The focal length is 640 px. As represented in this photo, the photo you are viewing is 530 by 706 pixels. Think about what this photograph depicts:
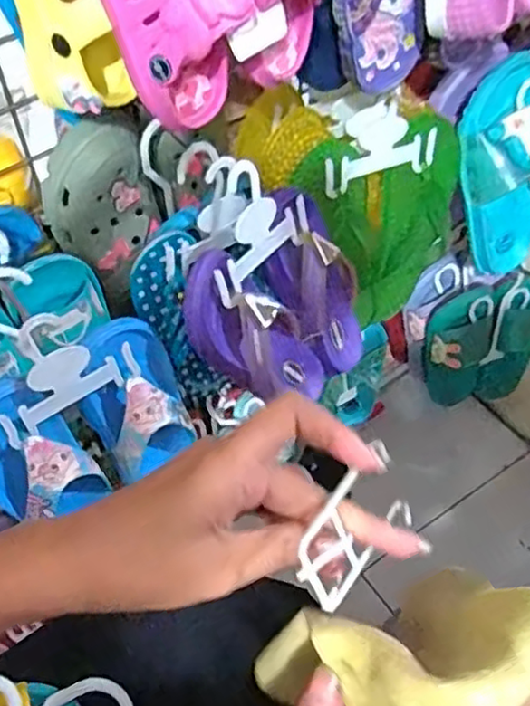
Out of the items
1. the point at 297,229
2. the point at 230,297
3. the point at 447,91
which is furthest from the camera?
the point at 447,91

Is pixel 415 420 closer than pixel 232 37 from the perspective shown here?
No

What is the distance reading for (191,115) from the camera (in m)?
0.445

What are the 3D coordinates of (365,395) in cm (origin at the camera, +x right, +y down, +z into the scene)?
(15.0, 7.0, 98.1)

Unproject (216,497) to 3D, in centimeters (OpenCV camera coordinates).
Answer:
(-1.9, 5.5, 23.4)

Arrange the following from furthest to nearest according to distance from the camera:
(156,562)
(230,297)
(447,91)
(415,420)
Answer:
(415,420)
(447,91)
(230,297)
(156,562)

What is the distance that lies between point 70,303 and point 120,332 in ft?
0.167

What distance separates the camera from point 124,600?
0.764 feet

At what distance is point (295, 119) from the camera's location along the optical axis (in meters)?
0.641

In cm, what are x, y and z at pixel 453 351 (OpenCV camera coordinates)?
(25.4, 0.6, 90.1)

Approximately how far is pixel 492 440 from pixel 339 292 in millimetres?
681

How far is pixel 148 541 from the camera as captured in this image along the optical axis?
23.4 centimetres

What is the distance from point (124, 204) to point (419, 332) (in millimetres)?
523

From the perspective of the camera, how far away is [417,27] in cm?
54.3

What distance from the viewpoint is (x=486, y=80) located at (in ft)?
2.256

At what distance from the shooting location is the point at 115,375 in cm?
49.4

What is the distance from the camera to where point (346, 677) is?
21.2 cm

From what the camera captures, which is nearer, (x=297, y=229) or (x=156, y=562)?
(x=156, y=562)

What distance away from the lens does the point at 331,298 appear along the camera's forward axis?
1.968 ft

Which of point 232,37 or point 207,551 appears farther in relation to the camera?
point 232,37

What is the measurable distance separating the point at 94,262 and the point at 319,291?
0.677 feet

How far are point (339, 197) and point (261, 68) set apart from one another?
0.210 metres

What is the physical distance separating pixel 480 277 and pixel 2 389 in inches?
28.02
